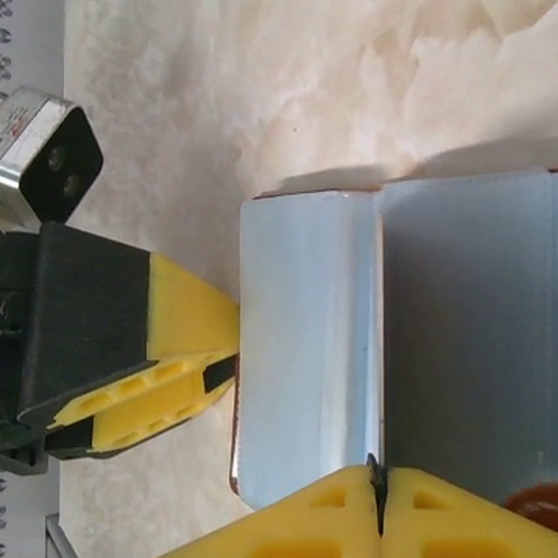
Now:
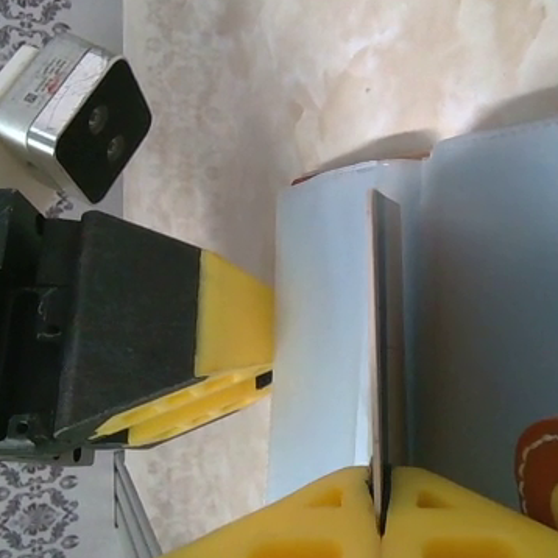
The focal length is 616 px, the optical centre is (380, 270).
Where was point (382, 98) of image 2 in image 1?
[306, 135]
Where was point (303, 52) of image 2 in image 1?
[240, 104]
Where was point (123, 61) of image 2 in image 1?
[79, 109]
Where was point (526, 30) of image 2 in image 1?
[406, 76]
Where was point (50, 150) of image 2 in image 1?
[15, 184]
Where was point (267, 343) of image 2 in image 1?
[215, 342]
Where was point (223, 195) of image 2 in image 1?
[168, 234]
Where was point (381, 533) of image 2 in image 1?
on the gripper
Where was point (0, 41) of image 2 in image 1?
out of view
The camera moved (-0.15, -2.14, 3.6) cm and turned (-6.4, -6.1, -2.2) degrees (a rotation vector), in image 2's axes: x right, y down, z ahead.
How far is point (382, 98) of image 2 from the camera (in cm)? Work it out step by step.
Same point in image 1: (306, 135)
Lens distortion: small
Without the rotation = (306, 135) rotated by (6.4, 6.1, 2.2) degrees = (377, 60)
Disparity in y = 60 - 98 = -38 px
Pixels from centre = 60 - 270 = -210 px
Depth = (focal length * move down - pixels from centre * move ahead) / disparity = (616 * (-2.14) - (-210) * 3.6) / (-38) = (-1318.24 - (-756)) / (-38) = -562.24 / (-38) = 14.8 cm
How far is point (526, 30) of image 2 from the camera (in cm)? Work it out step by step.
Same point in image 1: (406, 76)
Lens distortion: small
Without the rotation = (406, 76) rotated by (6.4, 6.1, 2.2) degrees = (484, -3)
Disparity in x = 484 - 526 = -42 px
Pixels from centre = 484 - 380 = 104 px
Depth = (focal length * move right - pixels from centre * move ahead) / disparity = (616 * (-0.15) - 104 * 3.6) / (-42) = (-92.4 - 374.4) / (-42) = -466.8 / (-42) = 11.1 cm
